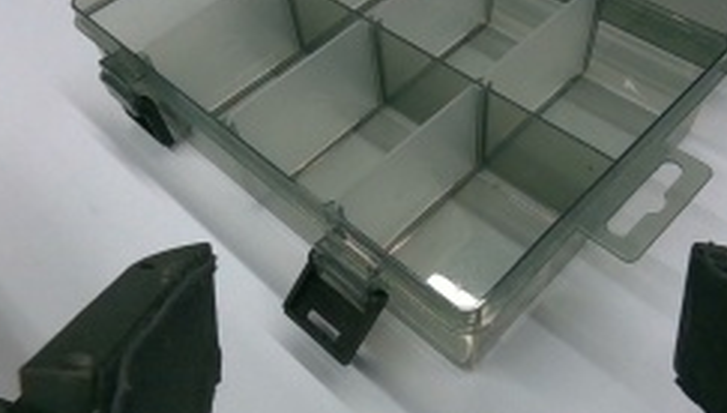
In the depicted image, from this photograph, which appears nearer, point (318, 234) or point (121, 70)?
point (318, 234)

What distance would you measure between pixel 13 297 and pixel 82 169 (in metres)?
0.056

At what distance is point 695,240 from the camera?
0.675ft

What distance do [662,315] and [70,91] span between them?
0.811ft

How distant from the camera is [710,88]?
0.647ft

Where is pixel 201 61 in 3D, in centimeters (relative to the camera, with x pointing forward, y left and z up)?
(24.5, 5.9, 5.3)

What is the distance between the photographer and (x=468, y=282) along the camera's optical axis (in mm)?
205

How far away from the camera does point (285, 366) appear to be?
0.645 ft

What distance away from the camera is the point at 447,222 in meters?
0.220

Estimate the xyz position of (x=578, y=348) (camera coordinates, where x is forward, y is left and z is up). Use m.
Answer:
(0.189, -0.064, -0.042)

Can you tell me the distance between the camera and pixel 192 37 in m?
0.238

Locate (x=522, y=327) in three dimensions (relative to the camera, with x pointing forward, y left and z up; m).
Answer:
(0.195, -0.048, -0.037)

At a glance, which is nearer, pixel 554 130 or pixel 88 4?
pixel 554 130

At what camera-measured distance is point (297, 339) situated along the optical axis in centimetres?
20.2

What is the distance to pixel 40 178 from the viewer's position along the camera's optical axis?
25.5cm

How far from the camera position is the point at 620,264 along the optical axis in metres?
0.204

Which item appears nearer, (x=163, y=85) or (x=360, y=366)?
(x=360, y=366)

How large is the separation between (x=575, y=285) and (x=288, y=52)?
0.150 meters

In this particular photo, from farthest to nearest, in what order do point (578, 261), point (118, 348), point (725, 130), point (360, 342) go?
1. point (725, 130)
2. point (578, 261)
3. point (360, 342)
4. point (118, 348)

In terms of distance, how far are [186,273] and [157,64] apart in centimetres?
16.5

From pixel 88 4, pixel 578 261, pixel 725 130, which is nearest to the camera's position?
pixel 578 261

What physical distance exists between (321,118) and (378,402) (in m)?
0.102

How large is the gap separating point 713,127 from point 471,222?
9.8 cm
